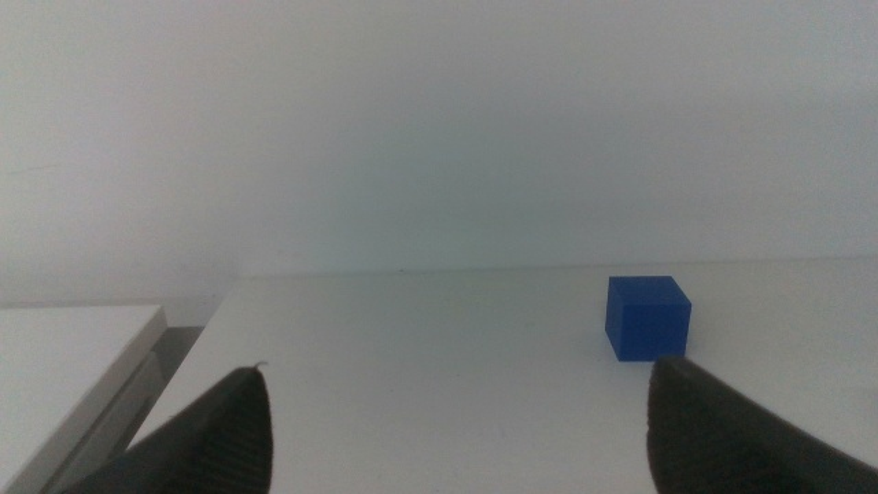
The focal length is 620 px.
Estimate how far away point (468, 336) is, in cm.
52.8
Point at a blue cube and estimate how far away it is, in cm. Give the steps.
Position in the image: (645, 316)
Edge pixels: (648, 276), (648, 361)
Size in pixels = 361 - 276 = 85 px
Real size: about 6.7 cm
Depth = focal length * real size / size in pixels = 620 * 6.7 / 85 = 48.9 cm
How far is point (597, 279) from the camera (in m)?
0.623
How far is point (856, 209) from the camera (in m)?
0.630
